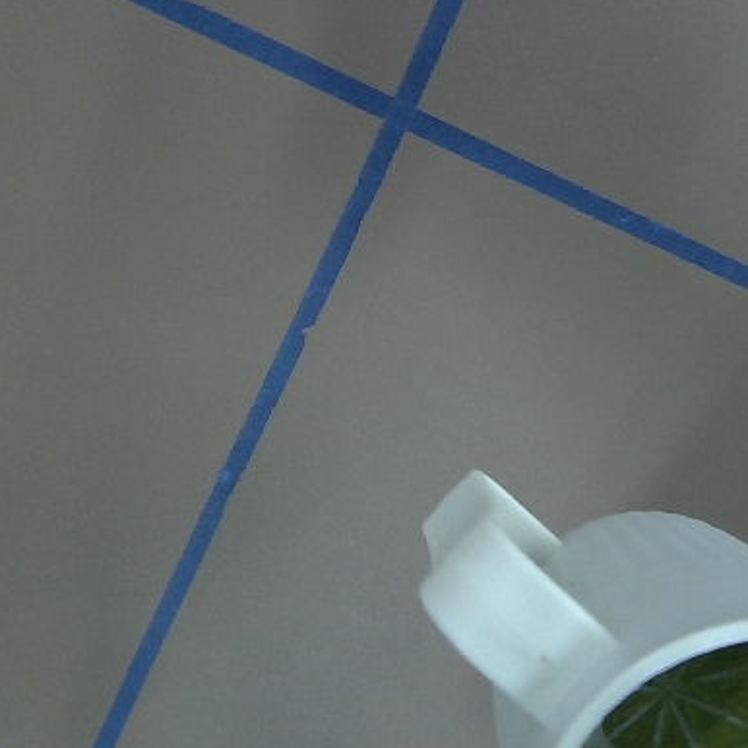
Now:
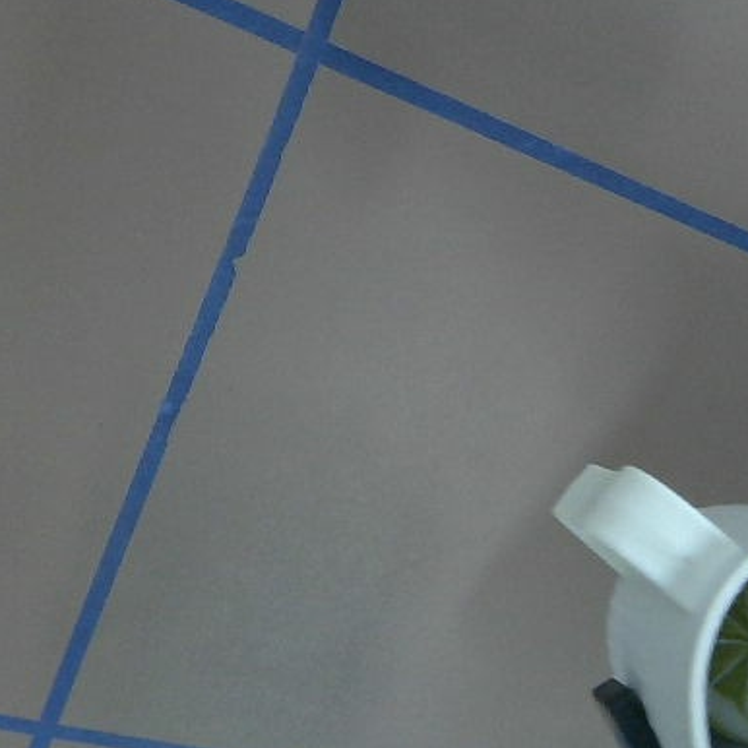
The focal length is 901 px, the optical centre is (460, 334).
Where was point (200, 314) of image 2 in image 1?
[265, 384]
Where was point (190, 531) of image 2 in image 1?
[242, 602]
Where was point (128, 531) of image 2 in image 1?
[179, 599]
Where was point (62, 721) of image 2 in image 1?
out of view
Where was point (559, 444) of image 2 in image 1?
hidden
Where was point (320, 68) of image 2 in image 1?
[406, 135]
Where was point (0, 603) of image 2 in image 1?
[45, 663]
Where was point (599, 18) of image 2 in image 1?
[709, 91]
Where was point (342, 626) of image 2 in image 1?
[392, 705]
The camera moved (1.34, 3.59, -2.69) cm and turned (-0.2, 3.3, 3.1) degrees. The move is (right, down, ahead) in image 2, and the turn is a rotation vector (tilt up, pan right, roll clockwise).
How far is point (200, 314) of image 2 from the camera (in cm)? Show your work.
Same point in image 1: (265, 384)
Lens distortion: small
Corrected for the turn = (265, 384) rotated by (0.2, -3.3, -3.1) degrees = (213, 394)
Disparity in y = 394 − 314 = 80 px
Pixels from centre = 394 − 334 = 60 px
Depth = (focal length × move down − pixels from centre × move ahead) ÷ disparity = (901 × 3.59 − 60 × (-2.69)) ÷ 80 = (3234.59 − (-161.4)) ÷ 80 = 3395.99 ÷ 80 = 42.4 cm
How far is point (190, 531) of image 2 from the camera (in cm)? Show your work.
Same point in image 1: (242, 602)
Lens distortion: small
Corrected for the turn = (242, 602) rotated by (0.2, -3.3, -3.1) degrees = (202, 616)
Disparity in y = 616 − 531 = 85 px
Pixels from centre = 616 − 334 = 282 px
Depth = (focal length × move down − pixels from centre × move ahead) ÷ disparity = (901 × 3.59 − 282 × (-2.69)) ÷ 85 = (3234.59 − (-758.58)) ÷ 85 = 3993.17 ÷ 85 = 47.0 cm
